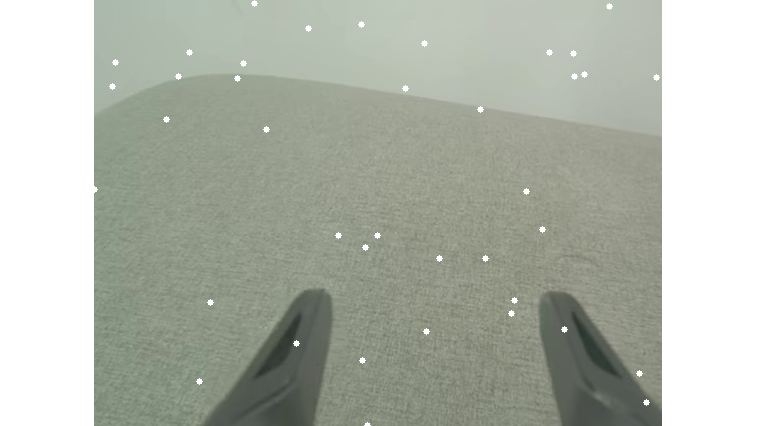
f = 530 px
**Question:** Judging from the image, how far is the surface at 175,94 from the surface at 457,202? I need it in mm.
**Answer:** 287 mm

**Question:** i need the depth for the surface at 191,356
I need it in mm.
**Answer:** 212 mm

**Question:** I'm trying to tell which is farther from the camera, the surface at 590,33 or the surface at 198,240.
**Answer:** the surface at 590,33

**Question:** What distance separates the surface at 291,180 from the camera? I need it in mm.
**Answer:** 324 mm

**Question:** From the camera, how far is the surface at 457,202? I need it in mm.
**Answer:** 306 mm

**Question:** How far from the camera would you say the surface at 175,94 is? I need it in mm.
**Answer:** 469 mm

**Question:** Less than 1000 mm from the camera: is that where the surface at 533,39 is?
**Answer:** yes

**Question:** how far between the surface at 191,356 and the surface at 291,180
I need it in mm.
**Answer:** 138 mm

